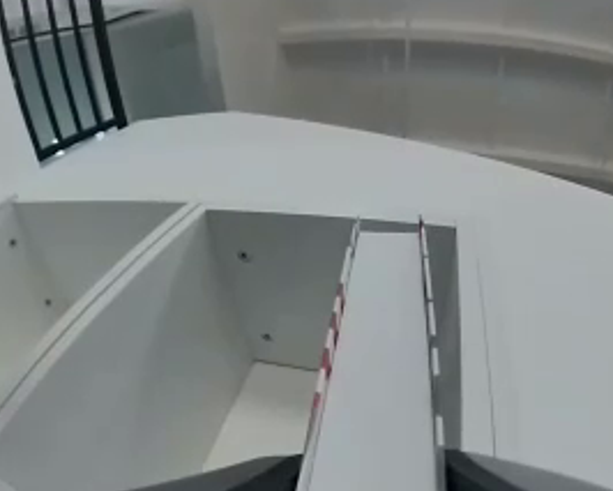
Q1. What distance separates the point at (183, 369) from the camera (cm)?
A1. 35.2 centimetres.

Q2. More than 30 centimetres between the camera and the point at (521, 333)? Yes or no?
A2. Yes.

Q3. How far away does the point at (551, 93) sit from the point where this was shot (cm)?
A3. 257.7 centimetres.

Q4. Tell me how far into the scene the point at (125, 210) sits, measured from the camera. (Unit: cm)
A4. 43.8 centimetres.

